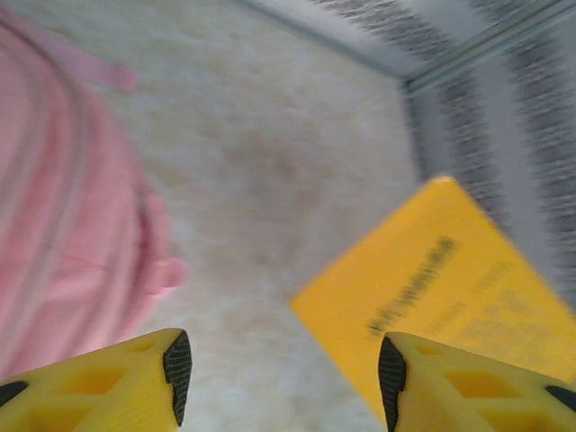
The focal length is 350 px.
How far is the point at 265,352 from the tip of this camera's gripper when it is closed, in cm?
33.7

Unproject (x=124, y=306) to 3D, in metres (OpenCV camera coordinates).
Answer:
(-0.140, 0.079, 0.307)

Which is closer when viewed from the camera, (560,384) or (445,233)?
(560,384)

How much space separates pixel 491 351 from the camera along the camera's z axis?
0.748 ft

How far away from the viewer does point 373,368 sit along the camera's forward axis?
22.3cm

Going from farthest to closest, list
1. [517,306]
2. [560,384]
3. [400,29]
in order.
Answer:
1. [400,29]
2. [517,306]
3. [560,384]

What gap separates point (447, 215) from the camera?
23.5 cm

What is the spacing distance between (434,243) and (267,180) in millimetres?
264

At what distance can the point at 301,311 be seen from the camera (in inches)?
8.97

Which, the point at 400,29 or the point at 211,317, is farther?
the point at 400,29

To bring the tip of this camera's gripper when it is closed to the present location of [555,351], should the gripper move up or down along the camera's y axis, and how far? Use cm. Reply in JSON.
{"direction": "down", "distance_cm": 5.3}

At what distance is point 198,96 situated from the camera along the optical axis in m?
0.416

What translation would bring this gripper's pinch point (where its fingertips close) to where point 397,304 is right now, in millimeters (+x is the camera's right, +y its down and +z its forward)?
(71, 23, 136)

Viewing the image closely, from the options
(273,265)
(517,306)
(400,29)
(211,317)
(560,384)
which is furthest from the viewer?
(400,29)

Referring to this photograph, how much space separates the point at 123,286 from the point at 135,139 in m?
0.148

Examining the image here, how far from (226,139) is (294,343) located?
264 millimetres

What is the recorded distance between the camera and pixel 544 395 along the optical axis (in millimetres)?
61

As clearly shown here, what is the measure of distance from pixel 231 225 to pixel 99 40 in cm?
23.5

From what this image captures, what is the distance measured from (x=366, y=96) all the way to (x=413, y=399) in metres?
0.640

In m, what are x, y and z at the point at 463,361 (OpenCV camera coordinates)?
(0.037, 0.030, 0.073)

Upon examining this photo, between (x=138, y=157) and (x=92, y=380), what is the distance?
0.319 m

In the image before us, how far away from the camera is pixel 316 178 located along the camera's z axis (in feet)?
1.698

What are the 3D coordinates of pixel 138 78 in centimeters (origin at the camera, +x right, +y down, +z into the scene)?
(-15.6, -14.6, 37.3)

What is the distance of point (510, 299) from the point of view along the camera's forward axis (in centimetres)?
23.0

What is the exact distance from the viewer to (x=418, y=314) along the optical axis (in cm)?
22.9

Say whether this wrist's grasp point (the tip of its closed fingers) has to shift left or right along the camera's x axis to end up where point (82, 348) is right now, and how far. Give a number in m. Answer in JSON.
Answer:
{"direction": "left", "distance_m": 0.158}
